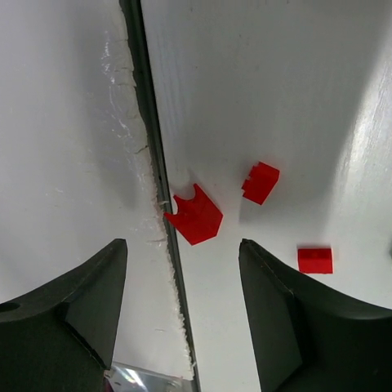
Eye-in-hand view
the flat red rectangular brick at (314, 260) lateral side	Right.
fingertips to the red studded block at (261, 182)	46 millimetres.
